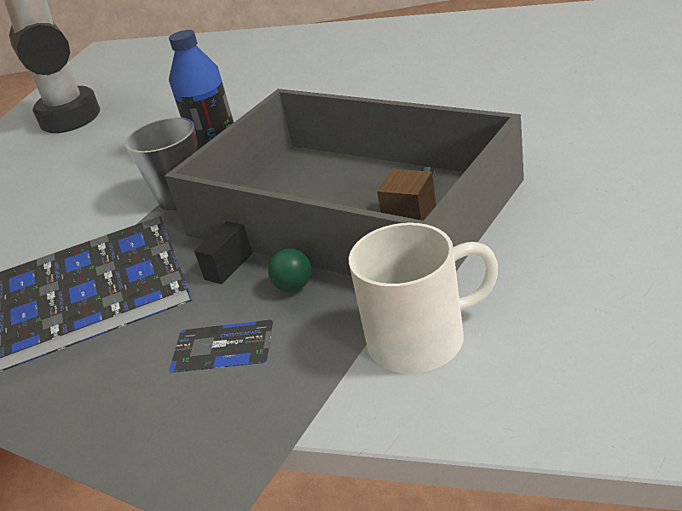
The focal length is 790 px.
Measured from the camera, the closer of the cup at (162,157) and the mug at (416,308) is the mug.
The z-distance from the camera to pixel (26,335) is 73 cm.
The mug at (416,308) and the cup at (162,157) sit about 39 cm from each other.
In camera coordinates, the bottle at (198,88) has a depth of 90 cm.
The ball at (289,270) sits 71 cm from the camera.
